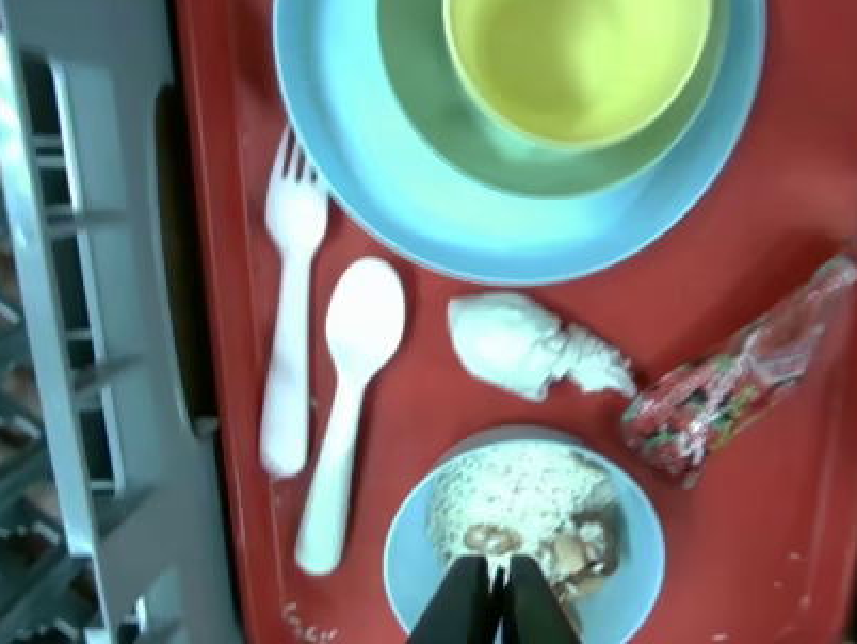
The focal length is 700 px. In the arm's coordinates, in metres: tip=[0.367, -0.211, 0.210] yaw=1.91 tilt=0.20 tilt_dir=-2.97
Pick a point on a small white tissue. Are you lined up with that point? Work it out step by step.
Small white tissue: at (516, 348)
Going straight down, the gripper lands at: (483, 309)
Error right in the image ~ 0.014 m
Error up in the image ~ -0.017 m
Image right, in the arm's axes = (cos(yaw), sin(yaw)) = (cos(1.91), sin(1.91)) = (-0.333, 0.943)
Image up, in the arm's axes = (-sin(yaw), cos(yaw)) = (-0.943, -0.333)
Move = error right * image right + error up * image up = 0.014 * (-0.333, 0.943) + (-0.017) * (-0.943, -0.333) = (0.011, 0.019) m
Goal = tip + move = (0.367, -0.211) + (0.011, 0.019) = (0.378, -0.192) m
Length of the move = sqrt(0.011**2 + 0.019**2) = 0.022 m
Lined up (within 0.02 m)? 0.022 >= 0.02, so no
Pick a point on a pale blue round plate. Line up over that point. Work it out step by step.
Pale blue round plate: at (493, 237)
Going straight down, the gripper lands at: (483, 309)
Error right in the image ~ 0.005 m
Error up in the image ~ 0.027 m
Image right, in the arm's axes = (cos(yaw), sin(yaw)) = (cos(1.91), sin(1.91)) = (-0.333, 0.943)
Image up, in the arm's axes = (-sin(yaw), cos(yaw)) = (-0.943, -0.333)
Move = error right * image right + error up * image up = 0.005 * (-0.333, 0.943) + 0.027 * (-0.943, -0.333) = (-0.027, -0.004) m
Goal = tip + move = (0.367, -0.211) + (-0.027, -0.004) = (0.340, -0.215) m
Length of the move = sqrt((-0.027)**2 + (-0.004)**2) = 0.027 m
Lined up to begin with (within 0.02 m)? 0.027 >= 0.02, so no
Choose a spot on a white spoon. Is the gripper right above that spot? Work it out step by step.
White spoon: at (365, 316)
Going straight down, the gripper lands at: (483, 309)
Error right in the image ~ -0.050 m
Error up in the image ~ -0.008 m
Image right, in the arm's axes = (cos(yaw), sin(yaw)) = (cos(1.91), sin(1.91)) = (-0.333, 0.943)
Image up, in the arm's axes = (-sin(yaw), cos(yaw)) = (-0.943, -0.333)
Move = error right * image right + error up * image up = -0.050 * (-0.333, 0.943) + (-0.008) * (-0.943, -0.333) = (0.024, -0.044) m
Goal = tip + move = (0.367, -0.211) + (0.024, -0.044) = (0.391, -0.255) m
Length of the move = sqrt(0.024**2 + (-0.044)**2) = 0.050 m
Lined up (within 0.02 m)? 0.050 >= 0.02, so no
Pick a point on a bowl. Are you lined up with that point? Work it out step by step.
Bowl: at (617, 608)
Going straight down, the gripper lands at: (483, 309)
Error right in the image ~ 0.062 m
Error up in the image ~ -0.141 m
Image right, in the arm's axes = (cos(yaw), sin(yaw)) = (cos(1.91), sin(1.91)) = (-0.333, 0.943)
Image up, in the arm's axes = (-sin(yaw), cos(yaw)) = (-0.943, -0.333)
Move = error right * image right + error up * image up = 0.062 * (-0.333, 0.943) + (-0.141) * (-0.943, -0.333) = (0.112, 0.105) m
Goal = tip + move = (0.367, -0.211) + (0.112, 0.105) = (0.479, -0.106) m
Length of the move = sqrt(0.112**2 + 0.105**2) = 0.154 m
Lined up (within 0.02 m)? 0.154 >= 0.02, so no
